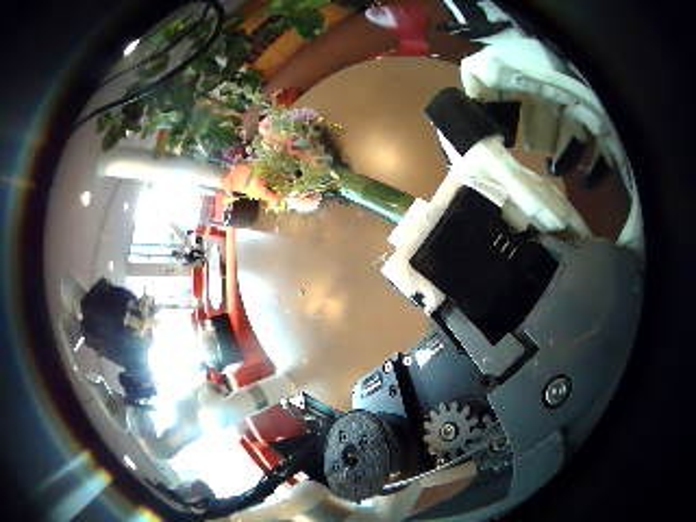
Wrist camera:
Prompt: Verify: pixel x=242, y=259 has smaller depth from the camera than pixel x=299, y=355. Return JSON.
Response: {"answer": false}

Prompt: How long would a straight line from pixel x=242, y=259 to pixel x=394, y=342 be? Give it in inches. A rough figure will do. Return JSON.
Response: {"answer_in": 23}

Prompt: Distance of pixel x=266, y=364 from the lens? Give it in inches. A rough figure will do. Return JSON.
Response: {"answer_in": 50}

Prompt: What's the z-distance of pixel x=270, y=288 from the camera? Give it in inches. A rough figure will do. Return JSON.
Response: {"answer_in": 17}

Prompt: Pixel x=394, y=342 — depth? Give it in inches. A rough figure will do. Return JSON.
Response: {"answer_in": 9}

